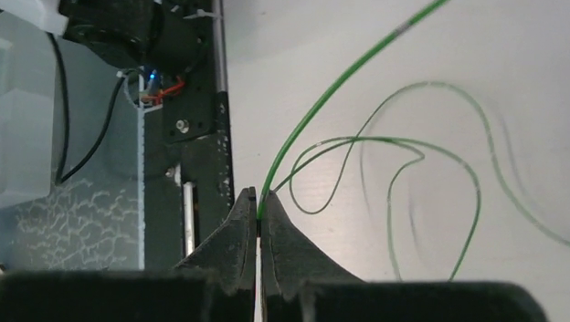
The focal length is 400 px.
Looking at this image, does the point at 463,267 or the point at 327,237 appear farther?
the point at 327,237

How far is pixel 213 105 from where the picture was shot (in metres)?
0.40

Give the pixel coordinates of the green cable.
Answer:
(353, 70)

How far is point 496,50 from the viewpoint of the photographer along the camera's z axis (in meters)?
0.28

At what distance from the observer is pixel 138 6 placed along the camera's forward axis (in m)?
0.32

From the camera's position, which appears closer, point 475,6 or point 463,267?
point 463,267

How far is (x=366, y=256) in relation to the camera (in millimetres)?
309

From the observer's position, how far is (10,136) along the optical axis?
1.664ft

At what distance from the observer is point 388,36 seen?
32.6 cm

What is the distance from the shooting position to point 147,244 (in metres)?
0.42

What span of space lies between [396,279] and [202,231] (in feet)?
0.63

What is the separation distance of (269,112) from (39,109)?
380 millimetres

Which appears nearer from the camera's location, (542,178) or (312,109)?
(542,178)

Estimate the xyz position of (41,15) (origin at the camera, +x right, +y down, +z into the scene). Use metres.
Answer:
(-0.185, -0.111, 0.285)

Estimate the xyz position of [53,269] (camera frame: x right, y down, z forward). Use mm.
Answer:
(-306, 144, 504)

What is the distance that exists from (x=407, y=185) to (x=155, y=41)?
0.26 metres

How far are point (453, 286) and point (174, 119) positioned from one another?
413 mm

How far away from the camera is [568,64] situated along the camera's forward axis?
263 mm
